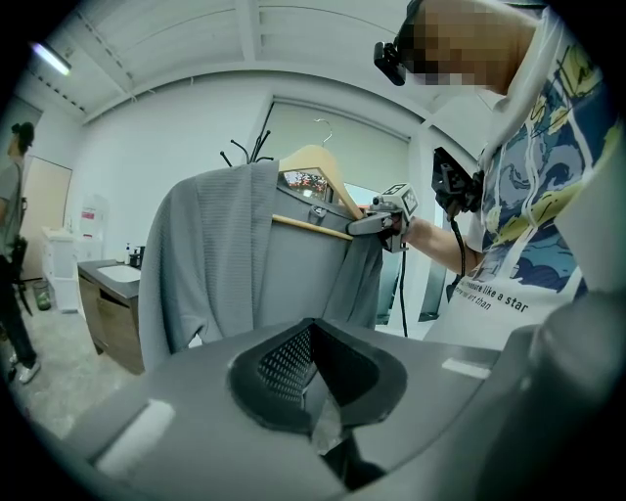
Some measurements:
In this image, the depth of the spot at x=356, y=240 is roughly 30.4 cm.
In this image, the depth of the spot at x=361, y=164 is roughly 125.0 cm.
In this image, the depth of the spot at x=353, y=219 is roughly 30.8 cm.
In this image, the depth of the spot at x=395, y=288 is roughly 157.7 cm.
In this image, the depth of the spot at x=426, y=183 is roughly 119.8 cm.
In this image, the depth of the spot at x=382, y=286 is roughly 156.4 cm.
